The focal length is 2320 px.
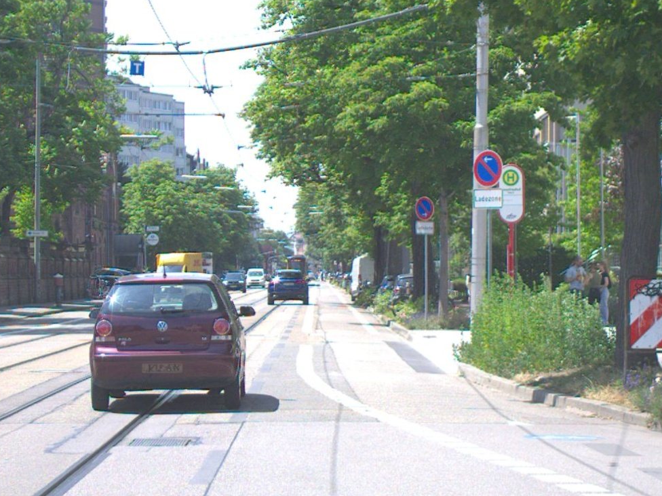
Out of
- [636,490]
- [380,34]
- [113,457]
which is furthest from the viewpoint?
[380,34]

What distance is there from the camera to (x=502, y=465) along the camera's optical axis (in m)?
18.3

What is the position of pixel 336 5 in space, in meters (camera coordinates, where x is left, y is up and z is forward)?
(-0.16, 6.61, 63.68)

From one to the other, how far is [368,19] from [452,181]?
5556 millimetres

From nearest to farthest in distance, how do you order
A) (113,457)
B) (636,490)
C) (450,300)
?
(636,490)
(113,457)
(450,300)

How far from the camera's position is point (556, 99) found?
5899 cm

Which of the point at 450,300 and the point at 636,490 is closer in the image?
the point at 636,490

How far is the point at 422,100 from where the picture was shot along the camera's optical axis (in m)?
58.2

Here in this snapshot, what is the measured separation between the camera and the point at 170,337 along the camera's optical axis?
2400cm

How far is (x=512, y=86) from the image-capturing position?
6492 centimetres

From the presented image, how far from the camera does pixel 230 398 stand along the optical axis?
2454 centimetres

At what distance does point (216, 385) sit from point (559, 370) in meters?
8.55

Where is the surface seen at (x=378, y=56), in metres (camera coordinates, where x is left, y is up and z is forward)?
(-1.24, 4.95, 60.54)

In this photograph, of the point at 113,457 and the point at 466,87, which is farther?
the point at 466,87

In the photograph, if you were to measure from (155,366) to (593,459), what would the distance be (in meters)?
5.95

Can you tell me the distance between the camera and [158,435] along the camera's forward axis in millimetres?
22175

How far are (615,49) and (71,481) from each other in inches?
295

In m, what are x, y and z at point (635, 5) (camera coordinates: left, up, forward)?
(-2.85, 2.27, 22.03)

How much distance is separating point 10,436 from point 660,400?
6573 mm

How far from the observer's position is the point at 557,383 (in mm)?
29895

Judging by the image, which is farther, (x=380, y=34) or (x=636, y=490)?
(x=380, y=34)

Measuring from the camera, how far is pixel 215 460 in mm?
18946

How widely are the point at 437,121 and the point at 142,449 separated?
38769mm
